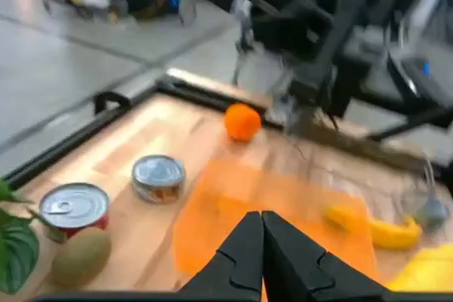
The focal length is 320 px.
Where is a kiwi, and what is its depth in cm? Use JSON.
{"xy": [80, 259], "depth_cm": 35.1}
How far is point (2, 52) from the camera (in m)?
2.662
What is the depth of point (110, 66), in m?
2.882
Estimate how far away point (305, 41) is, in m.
0.412
